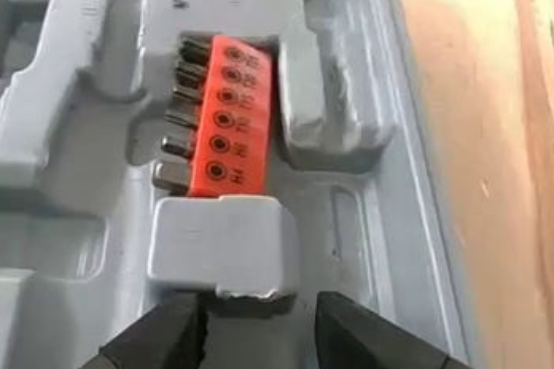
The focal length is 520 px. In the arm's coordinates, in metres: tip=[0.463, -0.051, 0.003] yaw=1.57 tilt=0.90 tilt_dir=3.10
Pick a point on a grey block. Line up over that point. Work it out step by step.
Grey block: pixel (218, 245)
Going straight down, the gripper lands at: (253, 317)
Gap right in the image ≈ -0.007 m
Gap up in the image ≈ 0.015 m
Image right, in the arm's axes = (cos(yaw), sin(yaw)) = (cos(1.57), sin(1.57)) = (0.001, 1.000)
Image up, in the arm's axes = (-sin(yaw), cos(yaw)) = (-1.000, 0.001)
Move = gap right * image right + gap up * image up = -0.007 * (0.001, 1.000) + 0.015 * (-1.000, 0.001) = (-0.015, -0.007) m
Target = tip + move = (0.463, -0.051) + (-0.015, -0.007) = (0.448, -0.058) m
Length of the move = sqrt((-0.015)^2 + (-0.007)^2) = 0.017 m
Lined up before moving (within 0.02 m)? 0.017 < 0.02, so yes
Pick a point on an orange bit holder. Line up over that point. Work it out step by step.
Orange bit holder: pixel (226, 93)
Going straight down, the gripper lands at: (253, 317)
Gap right in the image ≈ -0.005 m
Gap up in the image ≈ 0.056 m
Image right, in the arm's axes = (cos(yaw), sin(yaw)) = (cos(1.57), sin(1.57)) = (0.001, 1.000)
Image up, in the arm's axes = (-sin(yaw), cos(yaw)) = (-1.000, 0.001)
Move = gap right * image right + gap up * image up = -0.005 * (0.001, 1.000) + 0.056 * (-1.000, 0.001) = (-0.056, -0.005) m
Target = tip + move = (0.463, -0.051) + (-0.056, -0.005) = (0.407, -0.056) m
Length of the move = sqrt((-0.056)^2 + (-0.005)^2) = 0.056 m
Lined up before moving (within 0.02 m)? 0.056 >= 0.02, so no
